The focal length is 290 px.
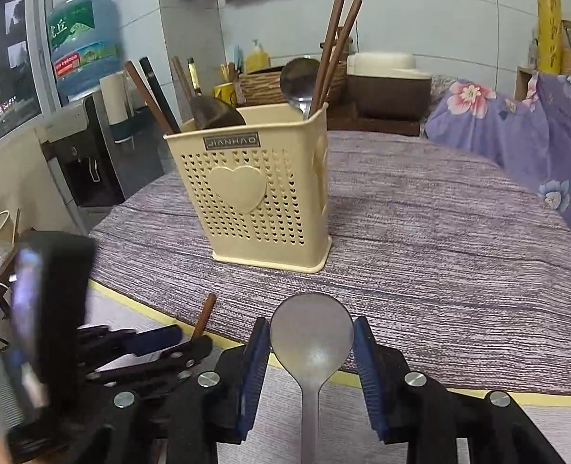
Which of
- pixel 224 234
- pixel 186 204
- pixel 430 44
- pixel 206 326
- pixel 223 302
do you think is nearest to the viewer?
pixel 206 326

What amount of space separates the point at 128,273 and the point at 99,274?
2.34 inches

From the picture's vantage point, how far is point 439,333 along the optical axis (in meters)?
0.207

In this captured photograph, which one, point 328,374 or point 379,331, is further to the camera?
point 379,331

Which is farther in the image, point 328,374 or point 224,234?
point 224,234

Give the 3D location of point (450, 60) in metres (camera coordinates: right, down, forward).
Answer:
(0.642, -0.714, 0.879)

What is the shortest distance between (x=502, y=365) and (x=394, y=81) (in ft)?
2.206

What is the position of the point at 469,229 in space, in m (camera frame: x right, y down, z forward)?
(0.225, -0.006, 0.305)

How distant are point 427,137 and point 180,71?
2.164 feet

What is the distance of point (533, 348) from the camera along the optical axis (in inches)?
6.44

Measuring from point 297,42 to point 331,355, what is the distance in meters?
1.255

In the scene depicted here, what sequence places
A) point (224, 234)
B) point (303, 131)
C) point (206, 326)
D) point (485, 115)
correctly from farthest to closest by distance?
1. point (485, 115)
2. point (224, 234)
3. point (206, 326)
4. point (303, 131)

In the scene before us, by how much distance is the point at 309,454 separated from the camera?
9.1 cm

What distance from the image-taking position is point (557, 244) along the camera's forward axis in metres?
0.248

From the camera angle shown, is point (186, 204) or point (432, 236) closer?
point (432, 236)

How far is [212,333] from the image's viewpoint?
0.249 meters

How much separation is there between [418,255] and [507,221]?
0.521 feet

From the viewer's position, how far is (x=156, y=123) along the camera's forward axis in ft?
3.312

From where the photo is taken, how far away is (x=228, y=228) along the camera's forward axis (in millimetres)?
298

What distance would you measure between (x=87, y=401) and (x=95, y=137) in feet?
3.094

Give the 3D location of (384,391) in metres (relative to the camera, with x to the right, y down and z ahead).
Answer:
(0.027, 0.045, 0.069)

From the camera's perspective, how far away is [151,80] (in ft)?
0.736

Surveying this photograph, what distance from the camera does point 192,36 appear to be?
35.75 inches
